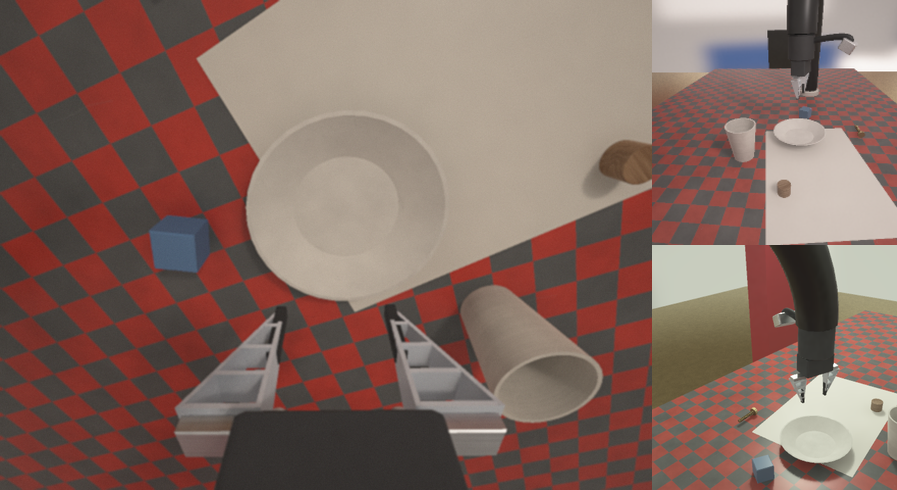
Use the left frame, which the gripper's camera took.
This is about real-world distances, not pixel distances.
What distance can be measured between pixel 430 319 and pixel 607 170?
7.31 inches

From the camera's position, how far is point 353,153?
0.762 ft

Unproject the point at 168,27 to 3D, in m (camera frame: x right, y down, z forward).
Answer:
(-0.102, -0.140, 0.202)

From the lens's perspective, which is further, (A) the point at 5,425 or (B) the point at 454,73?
(A) the point at 5,425

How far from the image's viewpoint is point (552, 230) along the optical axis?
26.7 centimetres

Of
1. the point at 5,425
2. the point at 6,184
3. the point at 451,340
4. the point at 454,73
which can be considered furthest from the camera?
the point at 5,425

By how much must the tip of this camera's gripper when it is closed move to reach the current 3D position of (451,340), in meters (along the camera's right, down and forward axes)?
(0.126, 0.067, 0.175)

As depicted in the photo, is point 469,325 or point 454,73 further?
point 469,325

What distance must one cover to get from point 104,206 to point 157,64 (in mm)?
121

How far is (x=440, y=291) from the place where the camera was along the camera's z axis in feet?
0.971

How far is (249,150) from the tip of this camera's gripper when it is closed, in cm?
14.9

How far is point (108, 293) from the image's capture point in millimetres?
297

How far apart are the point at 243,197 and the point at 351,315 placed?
152 mm

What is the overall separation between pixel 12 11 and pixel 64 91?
1.88 inches

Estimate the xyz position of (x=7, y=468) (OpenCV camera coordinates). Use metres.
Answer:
(-0.439, 0.307, 0.432)

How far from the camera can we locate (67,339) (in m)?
0.324

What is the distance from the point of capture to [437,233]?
243 mm

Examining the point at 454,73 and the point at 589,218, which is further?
the point at 589,218

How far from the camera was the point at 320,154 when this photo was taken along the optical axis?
0.757ft

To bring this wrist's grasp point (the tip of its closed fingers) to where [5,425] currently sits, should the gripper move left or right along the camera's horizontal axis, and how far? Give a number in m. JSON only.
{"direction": "left", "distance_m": 0.404}

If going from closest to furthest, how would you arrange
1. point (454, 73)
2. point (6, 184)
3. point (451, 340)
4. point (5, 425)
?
point (454, 73) < point (6, 184) < point (451, 340) < point (5, 425)

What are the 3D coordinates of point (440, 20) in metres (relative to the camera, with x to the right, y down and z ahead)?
(0.073, -0.143, 0.200)

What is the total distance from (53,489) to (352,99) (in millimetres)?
663

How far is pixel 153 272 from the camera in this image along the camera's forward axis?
287mm

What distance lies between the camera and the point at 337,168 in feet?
0.783

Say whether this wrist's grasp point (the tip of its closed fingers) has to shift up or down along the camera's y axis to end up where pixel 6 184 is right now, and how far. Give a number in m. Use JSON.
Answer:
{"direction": "up", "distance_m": 0.079}

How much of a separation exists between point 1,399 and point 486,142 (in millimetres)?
578
